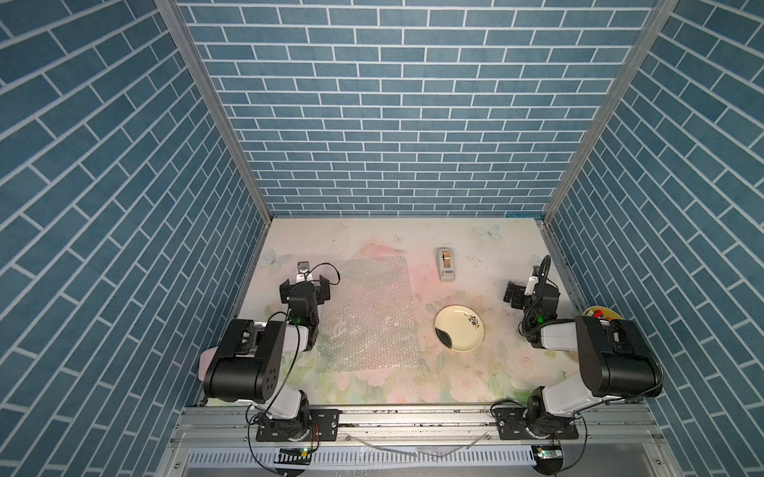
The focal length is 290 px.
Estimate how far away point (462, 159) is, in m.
1.055
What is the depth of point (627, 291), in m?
0.841
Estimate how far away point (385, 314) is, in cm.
95.1
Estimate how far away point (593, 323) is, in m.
0.513
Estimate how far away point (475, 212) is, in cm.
127.0
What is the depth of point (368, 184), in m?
1.143
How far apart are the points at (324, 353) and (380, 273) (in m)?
0.323
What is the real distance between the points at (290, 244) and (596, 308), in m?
1.036
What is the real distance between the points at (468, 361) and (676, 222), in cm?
62.3
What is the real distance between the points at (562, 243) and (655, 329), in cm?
48.2
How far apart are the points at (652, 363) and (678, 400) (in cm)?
39.0
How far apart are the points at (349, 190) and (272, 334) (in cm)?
76.5
